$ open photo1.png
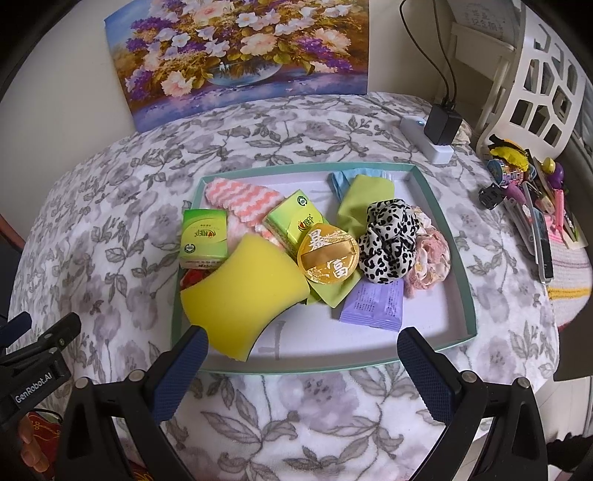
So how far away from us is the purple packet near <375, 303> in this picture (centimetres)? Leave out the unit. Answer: 19.9
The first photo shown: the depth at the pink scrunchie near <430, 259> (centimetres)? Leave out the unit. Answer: 20.8
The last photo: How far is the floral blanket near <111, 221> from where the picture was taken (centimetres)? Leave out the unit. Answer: 29.1
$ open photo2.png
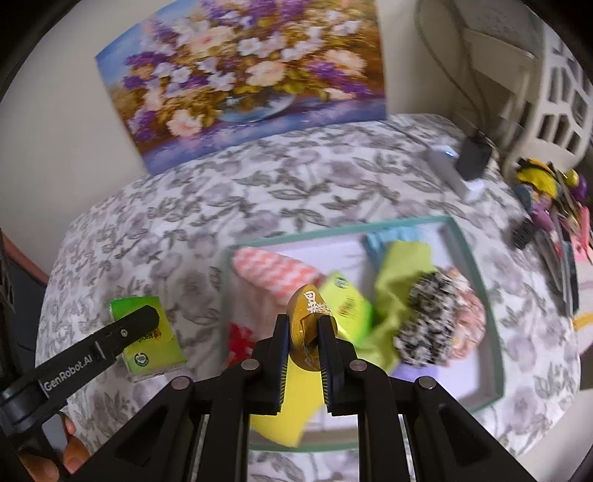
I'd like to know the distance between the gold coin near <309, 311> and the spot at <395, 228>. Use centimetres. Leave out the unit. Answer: 18.5
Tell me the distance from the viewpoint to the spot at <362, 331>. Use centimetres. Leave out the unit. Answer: 19.9
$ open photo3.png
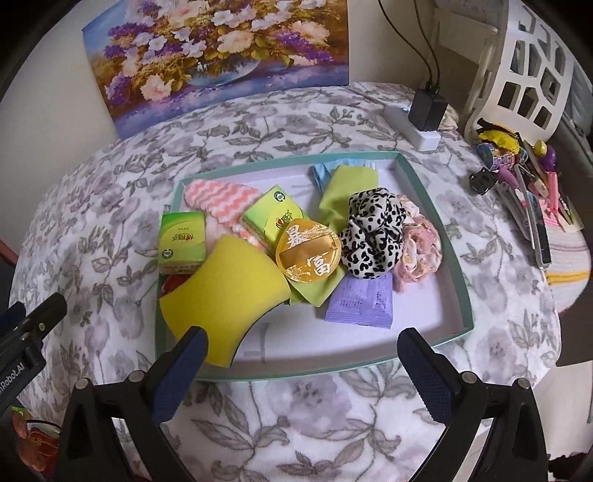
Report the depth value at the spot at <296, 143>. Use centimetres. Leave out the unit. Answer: 31.4
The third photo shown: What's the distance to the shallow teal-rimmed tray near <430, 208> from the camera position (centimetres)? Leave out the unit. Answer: 22.3
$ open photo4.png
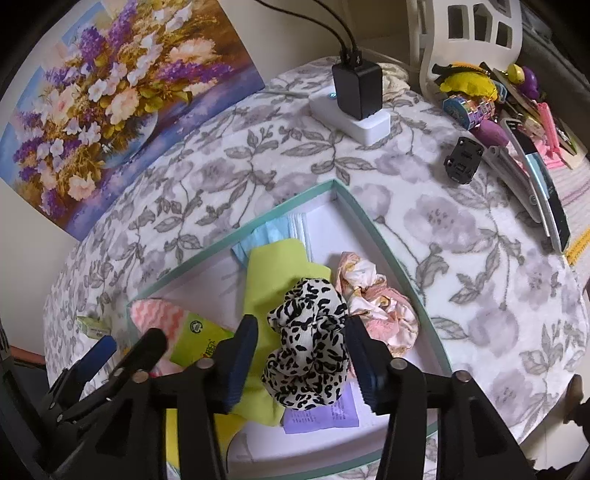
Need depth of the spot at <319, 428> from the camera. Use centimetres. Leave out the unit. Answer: 13.8
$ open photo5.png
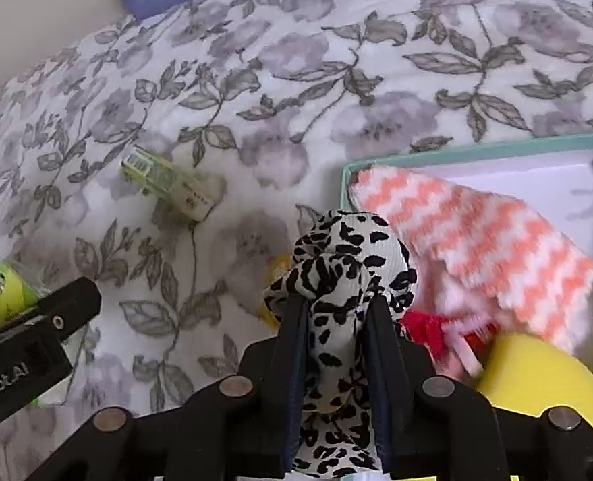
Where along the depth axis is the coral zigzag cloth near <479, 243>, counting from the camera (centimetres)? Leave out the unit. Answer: 19.1
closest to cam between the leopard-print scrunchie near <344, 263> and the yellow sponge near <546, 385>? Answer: leopard-print scrunchie
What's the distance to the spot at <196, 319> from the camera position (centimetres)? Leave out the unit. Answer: 27.9
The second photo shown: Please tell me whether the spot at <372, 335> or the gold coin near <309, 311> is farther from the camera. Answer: spot at <372, 335>
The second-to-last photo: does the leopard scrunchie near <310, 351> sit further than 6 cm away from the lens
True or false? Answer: true
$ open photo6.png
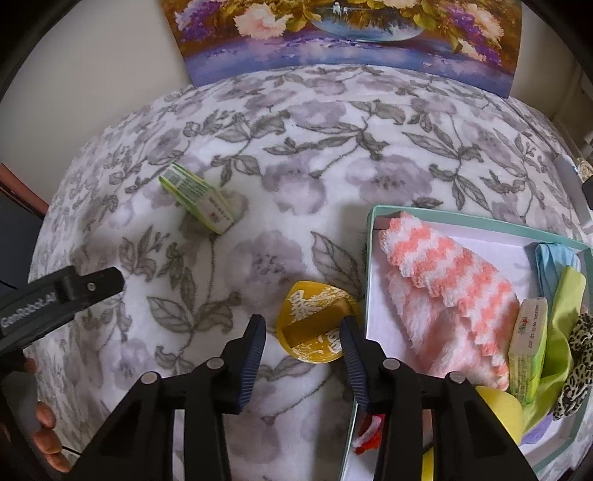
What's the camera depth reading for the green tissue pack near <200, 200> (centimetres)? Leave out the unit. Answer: 14.0
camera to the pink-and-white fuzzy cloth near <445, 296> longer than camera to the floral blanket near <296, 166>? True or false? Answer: false
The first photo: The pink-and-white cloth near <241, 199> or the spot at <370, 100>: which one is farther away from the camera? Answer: spot at <370, 100>
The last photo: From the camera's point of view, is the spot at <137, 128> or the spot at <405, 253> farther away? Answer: spot at <137, 128>
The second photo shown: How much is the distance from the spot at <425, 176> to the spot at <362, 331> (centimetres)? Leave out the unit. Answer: 28.4
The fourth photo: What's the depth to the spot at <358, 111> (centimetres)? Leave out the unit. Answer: 22.2
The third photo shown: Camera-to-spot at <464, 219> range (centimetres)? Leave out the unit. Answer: 24.6
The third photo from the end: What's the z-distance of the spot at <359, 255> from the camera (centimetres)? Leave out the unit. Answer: 19.9
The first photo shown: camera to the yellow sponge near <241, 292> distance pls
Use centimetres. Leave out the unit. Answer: 17.3
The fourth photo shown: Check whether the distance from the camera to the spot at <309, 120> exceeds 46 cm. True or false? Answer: false
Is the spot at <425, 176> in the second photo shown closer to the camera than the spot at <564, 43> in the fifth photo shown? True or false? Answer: false
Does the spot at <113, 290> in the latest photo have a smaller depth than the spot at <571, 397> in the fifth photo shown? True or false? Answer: true
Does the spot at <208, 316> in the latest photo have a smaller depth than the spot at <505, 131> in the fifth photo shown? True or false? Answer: true
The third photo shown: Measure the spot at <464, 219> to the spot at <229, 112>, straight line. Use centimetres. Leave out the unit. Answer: 45.8
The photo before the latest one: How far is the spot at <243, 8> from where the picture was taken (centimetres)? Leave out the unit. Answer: 39.7
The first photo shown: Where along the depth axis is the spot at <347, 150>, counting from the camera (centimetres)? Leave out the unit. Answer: 32.6
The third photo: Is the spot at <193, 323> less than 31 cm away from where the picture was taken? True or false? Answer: true
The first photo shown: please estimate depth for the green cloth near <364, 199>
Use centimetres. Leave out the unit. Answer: 23.9
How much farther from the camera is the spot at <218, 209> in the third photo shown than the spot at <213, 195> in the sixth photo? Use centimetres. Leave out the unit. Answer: 7.0
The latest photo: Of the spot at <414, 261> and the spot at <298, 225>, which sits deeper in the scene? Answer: spot at <298, 225>
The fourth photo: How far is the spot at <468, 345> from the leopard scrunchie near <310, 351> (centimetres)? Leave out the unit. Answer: 14.6
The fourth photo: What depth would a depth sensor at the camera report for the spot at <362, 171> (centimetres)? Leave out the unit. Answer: 23.9
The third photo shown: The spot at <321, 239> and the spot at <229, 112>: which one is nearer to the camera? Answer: spot at <321, 239>
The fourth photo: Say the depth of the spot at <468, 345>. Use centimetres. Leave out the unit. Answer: 14.0
